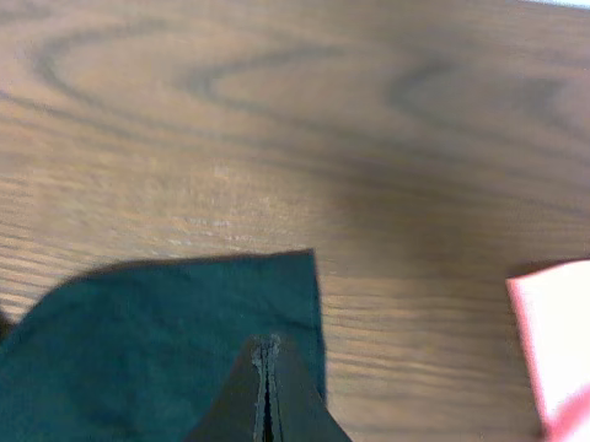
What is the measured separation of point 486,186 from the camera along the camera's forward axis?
0.868 feet

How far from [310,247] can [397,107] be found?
4.38 inches

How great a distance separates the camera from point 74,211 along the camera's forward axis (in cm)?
23.9

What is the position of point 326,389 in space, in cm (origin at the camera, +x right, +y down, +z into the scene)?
(1.8, 9.8, 23.2)

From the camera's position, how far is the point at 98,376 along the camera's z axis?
0.703 ft

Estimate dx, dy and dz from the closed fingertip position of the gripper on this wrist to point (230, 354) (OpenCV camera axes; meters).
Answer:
(-0.031, 0.043, 0.136)

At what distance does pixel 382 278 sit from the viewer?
248 millimetres

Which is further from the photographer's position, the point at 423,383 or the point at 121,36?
the point at 121,36

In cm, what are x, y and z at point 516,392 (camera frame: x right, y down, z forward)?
(12.9, 10.0, 24.1)

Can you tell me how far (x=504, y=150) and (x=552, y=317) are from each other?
0.108 meters

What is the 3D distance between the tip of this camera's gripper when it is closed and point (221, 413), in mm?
36

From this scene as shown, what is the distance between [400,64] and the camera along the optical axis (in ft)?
0.907

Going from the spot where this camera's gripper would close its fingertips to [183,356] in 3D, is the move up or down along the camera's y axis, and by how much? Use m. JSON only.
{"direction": "down", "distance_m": 0.044}

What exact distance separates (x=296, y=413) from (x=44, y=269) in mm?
229

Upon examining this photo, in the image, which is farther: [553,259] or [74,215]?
[553,259]

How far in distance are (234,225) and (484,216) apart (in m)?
0.158

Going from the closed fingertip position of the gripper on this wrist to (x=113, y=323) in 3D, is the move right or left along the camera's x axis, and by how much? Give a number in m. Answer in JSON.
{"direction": "left", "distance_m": 0.095}

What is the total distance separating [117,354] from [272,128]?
166 millimetres

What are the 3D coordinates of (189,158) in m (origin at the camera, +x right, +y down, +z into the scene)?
(-0.068, -0.040, 0.252)

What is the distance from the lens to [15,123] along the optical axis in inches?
9.70

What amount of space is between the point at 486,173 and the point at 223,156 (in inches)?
6.70

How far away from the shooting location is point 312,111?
0.265 m

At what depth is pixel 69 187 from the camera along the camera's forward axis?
24.2cm

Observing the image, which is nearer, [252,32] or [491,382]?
[491,382]

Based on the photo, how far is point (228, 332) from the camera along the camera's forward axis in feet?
0.763
